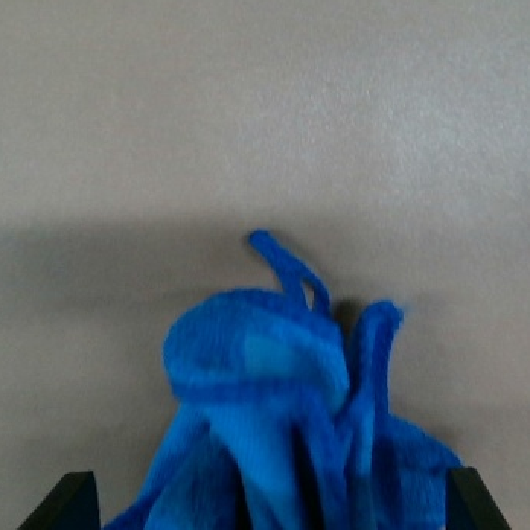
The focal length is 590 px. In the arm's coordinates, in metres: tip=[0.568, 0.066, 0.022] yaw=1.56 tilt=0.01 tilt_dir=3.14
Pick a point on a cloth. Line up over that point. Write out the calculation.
Cloth: at (288, 507)
Going straight down, the gripper lands at: (272, 480)
Offset right in the image ~ 0.005 m
Offset up in the image ~ 0.004 m
Image right, in the arm's axes = (cos(yaw), sin(yaw)) = (cos(1.56), sin(1.56)) = (0.011, 1.000)
Image up, in the arm's axes = (-sin(yaw), cos(yaw)) = (-1.000, 0.011)
Move = offset right * image right + offset up * image up = 0.005 * (0.011, 1.000) + 0.004 * (-1.000, 0.011) = (-0.004, 0.005) m
Goal = tip + move = (0.568, 0.066) + (-0.004, 0.005) = (0.564, 0.071) m
Length of the move = sqrt((-0.004)**2 + 0.005**2) = 0.006 m
Lined up before moving (within 0.02 m)? 0.006 < 0.02, so yes
